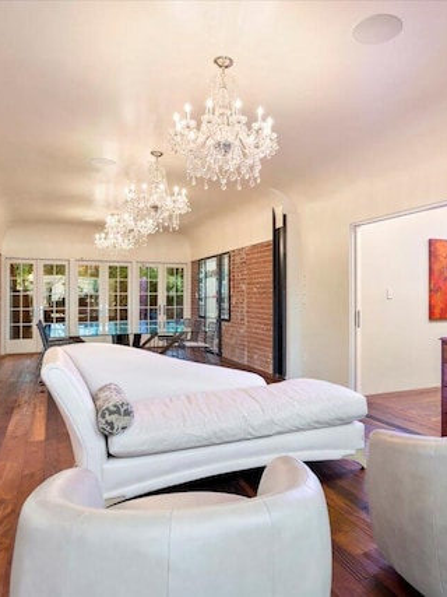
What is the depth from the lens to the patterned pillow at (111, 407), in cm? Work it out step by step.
Opposite edges: (112, 383), (112, 436)
True size across the line of sight ≈ 27.1 cm
Size in pixels = 436 - 383 = 53 px
Focal length ≈ 440 px
Depth = focal length · true size / size in pixels = 440 · 27.1 / 53 = 225.0 cm
